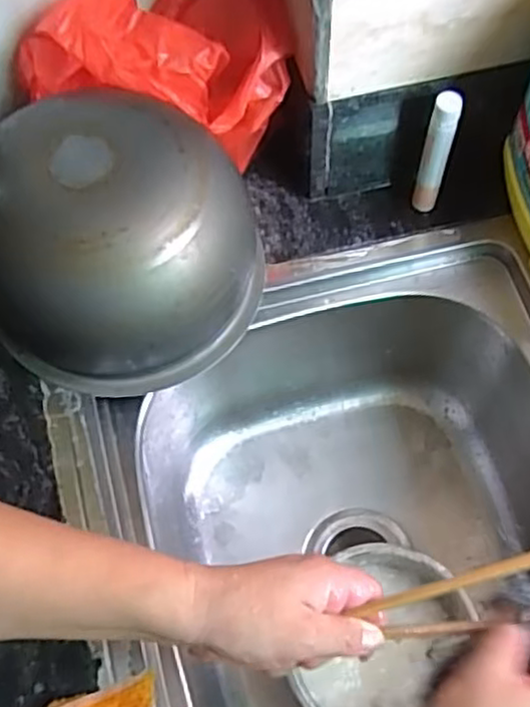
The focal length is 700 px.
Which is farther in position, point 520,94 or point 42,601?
point 520,94

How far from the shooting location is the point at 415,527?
683mm

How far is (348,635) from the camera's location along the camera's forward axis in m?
0.362

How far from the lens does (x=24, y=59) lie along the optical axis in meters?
0.599

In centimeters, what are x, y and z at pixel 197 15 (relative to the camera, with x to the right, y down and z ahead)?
(-4.9, -25.6, 58.3)

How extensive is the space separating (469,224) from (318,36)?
21.4cm

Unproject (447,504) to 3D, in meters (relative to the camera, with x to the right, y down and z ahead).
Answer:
(0.185, 0.154, 0.682)

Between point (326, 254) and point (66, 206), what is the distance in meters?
0.226

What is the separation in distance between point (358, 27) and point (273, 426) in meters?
0.385

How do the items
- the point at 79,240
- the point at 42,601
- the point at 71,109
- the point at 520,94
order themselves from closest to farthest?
the point at 42,601 < the point at 79,240 < the point at 71,109 < the point at 520,94

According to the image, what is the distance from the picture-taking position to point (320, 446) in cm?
73.2

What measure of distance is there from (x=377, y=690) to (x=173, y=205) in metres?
0.447

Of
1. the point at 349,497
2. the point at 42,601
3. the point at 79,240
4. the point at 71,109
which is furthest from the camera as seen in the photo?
the point at 349,497

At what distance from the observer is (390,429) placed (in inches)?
28.46

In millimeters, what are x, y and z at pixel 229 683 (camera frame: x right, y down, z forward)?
(-33, 305, 617)

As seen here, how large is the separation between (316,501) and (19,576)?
0.409 meters

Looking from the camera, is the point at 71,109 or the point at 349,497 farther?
the point at 349,497

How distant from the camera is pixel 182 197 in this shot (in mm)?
503

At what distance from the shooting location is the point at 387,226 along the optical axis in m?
0.647

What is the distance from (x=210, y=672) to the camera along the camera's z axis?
62.1 cm

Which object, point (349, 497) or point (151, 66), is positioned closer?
point (151, 66)

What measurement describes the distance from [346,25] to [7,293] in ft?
1.011

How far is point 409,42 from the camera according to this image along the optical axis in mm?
541
